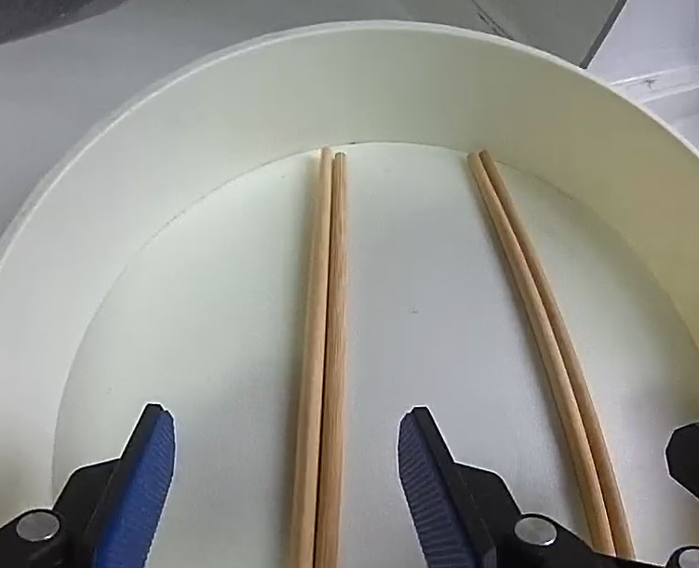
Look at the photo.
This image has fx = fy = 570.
(1) Is it the case that the point at (211, 183) is closer to the camera than the point at (223, 490)?
Solution: No.
(2) Am I right that the point at (333, 15) is closer to the camera than the point at (36, 51), or not?
Solution: No.
(3) Any idea how far the point at (447, 207) is from the point at (12, 247)?
Solution: Approximately 16.3 centimeters.
(4) From this vantage point, how far off is the point at (80, 14)?
Solution: Approximately 28.2 centimeters.
(5) Compute the norm of the vector from the point at (211, 183) to the point at (223, 490).
Solution: Approximately 11.0 centimeters.
(6) What depth does the camera see the point at (447, 207) at?
Solution: Approximately 22.9 centimeters.
(7) Depth of the point at (12, 247) from the viewer?
Solution: Approximately 12.6 centimeters.
